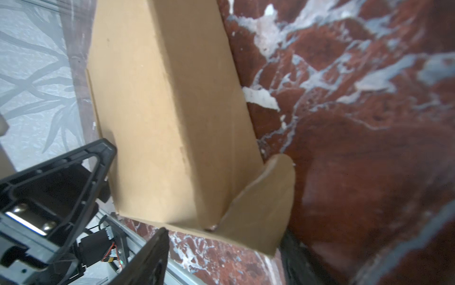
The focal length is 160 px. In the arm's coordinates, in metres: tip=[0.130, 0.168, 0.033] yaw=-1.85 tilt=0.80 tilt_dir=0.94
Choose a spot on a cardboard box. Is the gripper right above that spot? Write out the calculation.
Cardboard box: at (192, 181)
Where the gripper would land: (249, 214)
Offset right in the image ≈ 0.004 m
Offset up in the image ≈ 0.041 m
Image right, in the arm's axes = (cos(yaw), sin(yaw)) = (cos(-1.85), sin(-1.85)) = (-0.276, -0.961)
Image up, in the arm's axes = (-sin(yaw), cos(yaw)) = (0.961, -0.276)
Move = offset right × image right + offset up × image up = 0.004 × (-0.276, -0.961) + 0.041 × (0.961, -0.276) = (0.038, -0.015) m
Target = tip + move = (0.130, 0.168) + (0.038, -0.015) = (0.168, 0.153) m
Distance to move = √(0.038² + (-0.015)²) = 0.041 m
Lined up (within 0.02 m)? 0.041 ≥ 0.02, so no
